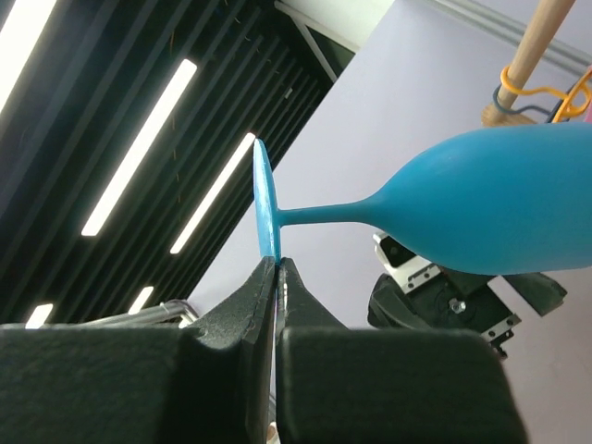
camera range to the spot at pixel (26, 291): 2.11 m
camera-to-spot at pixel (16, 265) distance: 1.92 m
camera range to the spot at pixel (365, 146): 0.87 m
